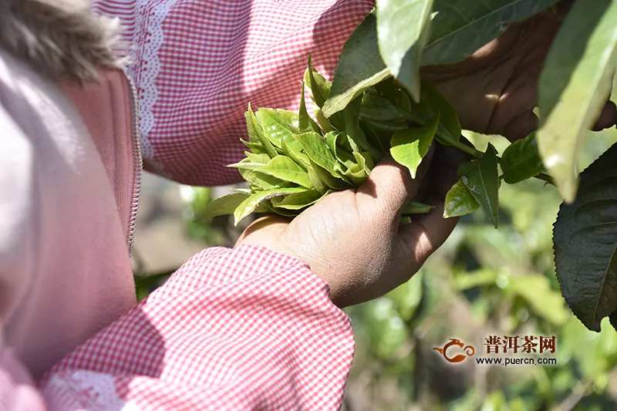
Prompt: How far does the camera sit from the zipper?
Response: approximately 661 millimeters

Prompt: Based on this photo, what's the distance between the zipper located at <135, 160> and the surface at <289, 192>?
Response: approximately 116 millimeters

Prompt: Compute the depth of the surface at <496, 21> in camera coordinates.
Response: approximately 574 millimeters

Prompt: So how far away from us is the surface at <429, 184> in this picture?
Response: approximately 749 millimeters

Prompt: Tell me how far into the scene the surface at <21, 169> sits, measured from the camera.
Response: approximately 521 millimeters

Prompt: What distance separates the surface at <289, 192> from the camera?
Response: approximately 699 millimeters

